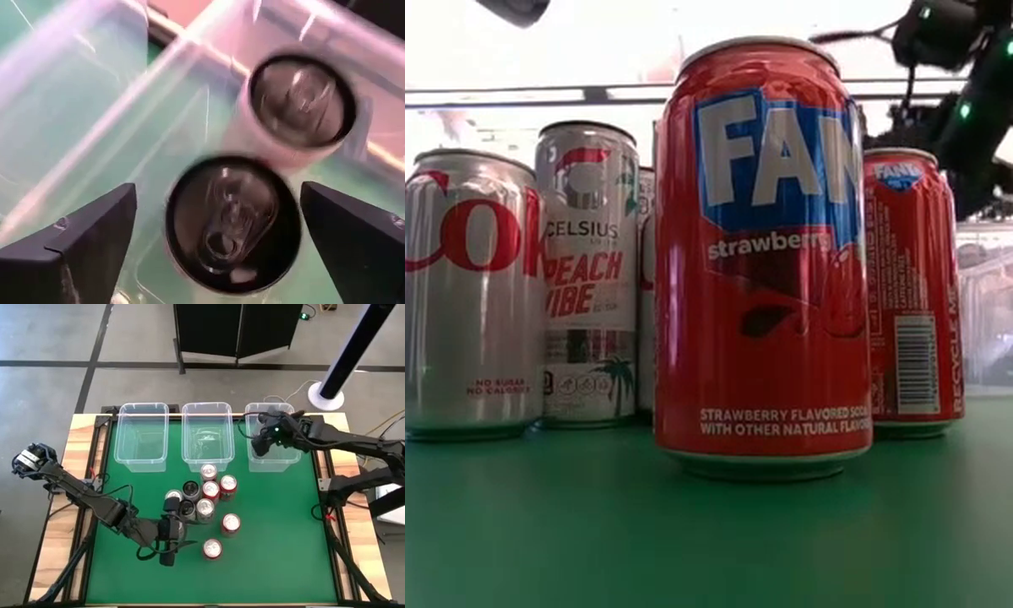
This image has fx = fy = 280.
In the gripper's own frame, what is the left/right and up/down move toward the dark can at (233, 221)? (Unit: millimetres)
3 millimeters to the right, 11 millimeters down.
